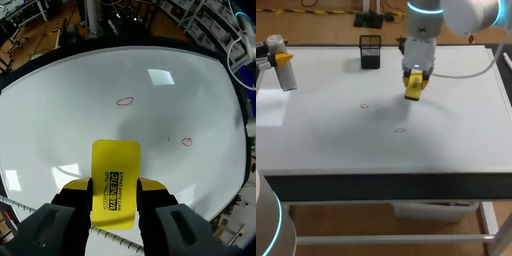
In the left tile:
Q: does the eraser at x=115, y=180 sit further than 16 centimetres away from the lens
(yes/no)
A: no
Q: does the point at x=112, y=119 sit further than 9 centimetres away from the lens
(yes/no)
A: yes
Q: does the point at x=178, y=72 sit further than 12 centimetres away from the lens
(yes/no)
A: yes
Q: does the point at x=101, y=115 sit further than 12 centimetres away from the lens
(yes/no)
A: yes
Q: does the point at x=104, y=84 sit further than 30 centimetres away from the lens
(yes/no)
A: no
